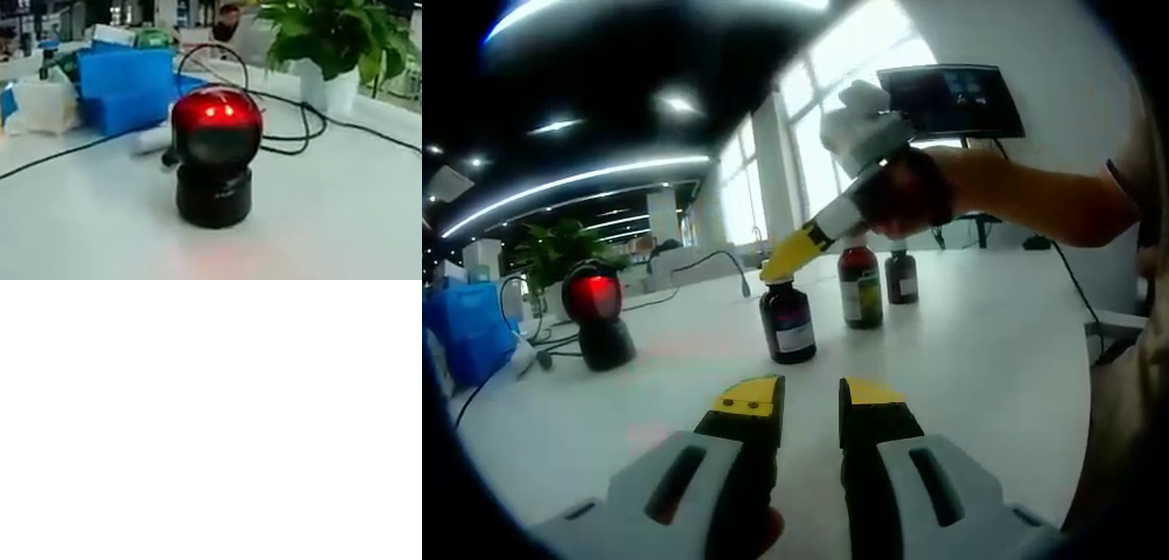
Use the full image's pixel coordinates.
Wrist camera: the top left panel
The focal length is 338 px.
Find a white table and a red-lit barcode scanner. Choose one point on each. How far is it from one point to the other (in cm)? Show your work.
White table: pixel (381, 273), depth ≈ 28.9 cm
Red-lit barcode scanner: pixel (215, 156), depth ≈ 31.0 cm
Difference across the image ≈ 18.9 cm
Depth difference = 31.0 − 28.9 = 2.1 cm
Distance = √(difference across the image² + depth difference²) = √(18.9² + 2.1²) = 19.0 cm
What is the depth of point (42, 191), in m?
0.389
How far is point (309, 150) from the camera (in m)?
0.550
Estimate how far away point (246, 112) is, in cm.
30.5
